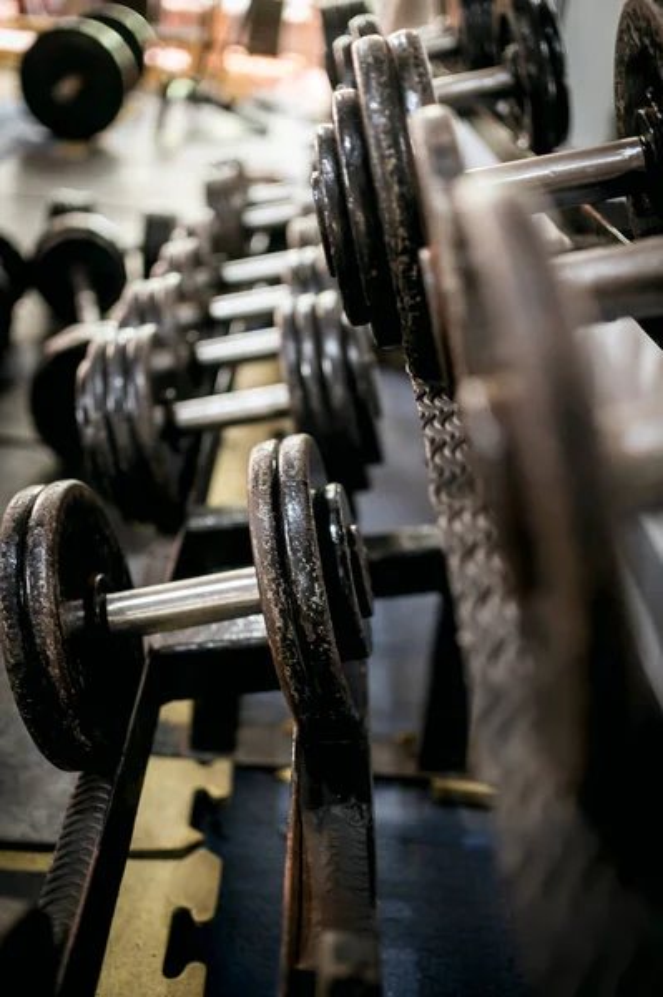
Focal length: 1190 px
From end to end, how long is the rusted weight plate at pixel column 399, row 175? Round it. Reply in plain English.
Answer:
The longest measurement of the rusted weight plate at pixel column 399, row 175 is around 22 centimetres.
